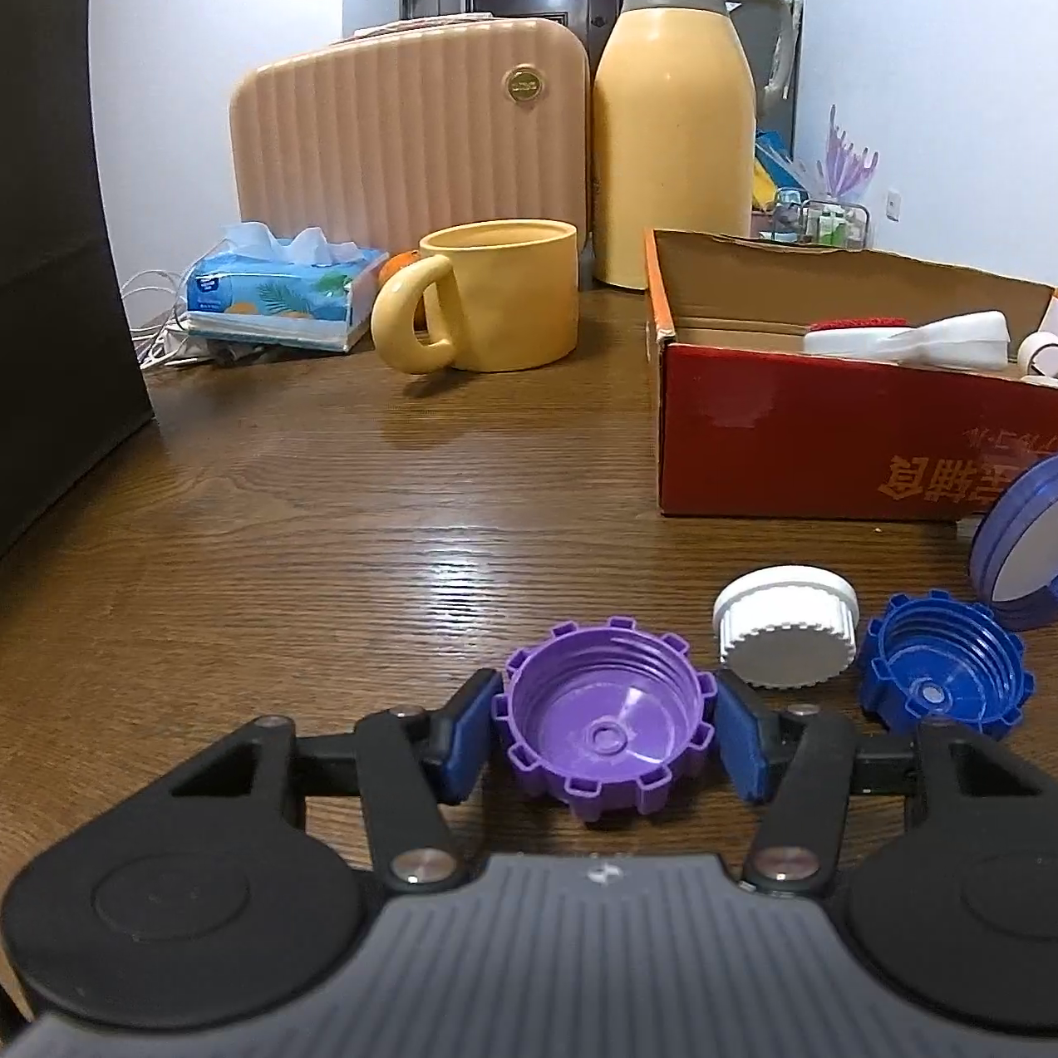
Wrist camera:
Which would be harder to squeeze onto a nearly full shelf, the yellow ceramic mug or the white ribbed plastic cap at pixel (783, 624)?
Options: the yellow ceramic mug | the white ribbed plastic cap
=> the yellow ceramic mug
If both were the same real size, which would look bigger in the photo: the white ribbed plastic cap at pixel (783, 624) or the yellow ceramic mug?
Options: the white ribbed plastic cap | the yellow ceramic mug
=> the white ribbed plastic cap
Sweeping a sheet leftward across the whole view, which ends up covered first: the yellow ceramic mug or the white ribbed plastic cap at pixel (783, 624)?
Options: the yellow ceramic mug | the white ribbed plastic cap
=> the white ribbed plastic cap
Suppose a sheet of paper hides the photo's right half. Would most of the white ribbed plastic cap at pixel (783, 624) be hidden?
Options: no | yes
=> yes
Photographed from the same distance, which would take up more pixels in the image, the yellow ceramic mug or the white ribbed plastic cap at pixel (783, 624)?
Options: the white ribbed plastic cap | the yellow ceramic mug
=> the yellow ceramic mug
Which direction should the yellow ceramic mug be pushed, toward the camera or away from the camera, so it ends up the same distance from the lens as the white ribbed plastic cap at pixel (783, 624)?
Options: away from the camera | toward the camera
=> toward the camera
